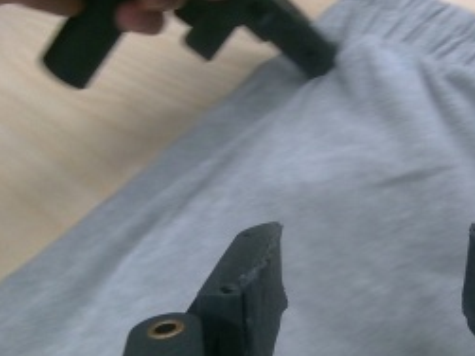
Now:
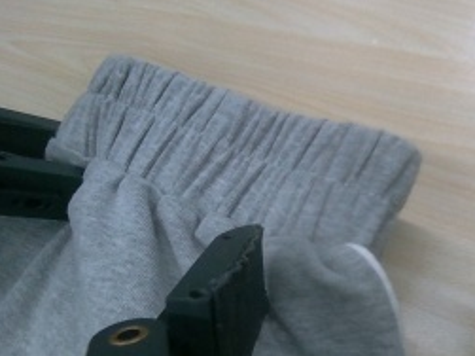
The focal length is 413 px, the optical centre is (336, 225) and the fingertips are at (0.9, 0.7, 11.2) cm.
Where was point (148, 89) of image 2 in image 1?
[397, 1]
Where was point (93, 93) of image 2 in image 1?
[351, 0]
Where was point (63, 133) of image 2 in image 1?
[322, 20]
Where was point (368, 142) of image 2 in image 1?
out of view
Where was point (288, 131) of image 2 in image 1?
out of view
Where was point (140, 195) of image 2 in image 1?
[398, 52]
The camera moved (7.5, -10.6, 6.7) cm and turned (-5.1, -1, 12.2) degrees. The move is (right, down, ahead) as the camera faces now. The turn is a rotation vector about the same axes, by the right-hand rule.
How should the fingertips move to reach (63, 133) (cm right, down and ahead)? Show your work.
Match in image 1: (322, 20)
Lens distortion: small
With the camera's turn undone = (322, 20) rotated by (5.1, 1, -12.2) degrees = (280, -20)
Disparity in x = 280 - 63 = 217 px
Pixels from centre = 280 - 336 = -56 px
Depth = (focal length × move right - pixels from centre × move ahead) / disparity = (413 × 7.5 - (-56) × 6.7) / 217 = (3097.5 - (-375.2)) / 217 = 3472.7 / 217 = 16.0 cm
Right of the camera = (x - centre x) × depth / focal length = (63 - 336) × 16.0 / 413 = -10.6 cm
Down from the camera = (y - centre y) × depth / focal length = (133 - 225) × 16.0 / 413 = -3.6 cm
Offset = (right, down, depth) - fingertips = (-10.6, -3.6, 16.0) - (0.9, 0.7, 11.2) = (-11.5, -4.3, 4.8) cm
If I closed now, would that point be between the fingertips? no
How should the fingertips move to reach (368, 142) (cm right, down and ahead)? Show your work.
Match in image 1: out of view, so can't triangulate
Estimated depth ≈ 11.7 cm
Right of the camera = (x - centre x) × depth / focal length = (368 - 336) × 11.7 / 413 = 0.9 cm
Down from the camera = (y - centre y) × depth / focal length = (142 - 225) × 11.7 / 413 = -2.4 cm
Offset = (right, down, depth) - fingertips = (0.9, -2.4, 11.7) - (0.9, 0.7, 11.2) = (0.0, -3.1, 0.5) cm
If I closed now, would that point be between the fingertips? no
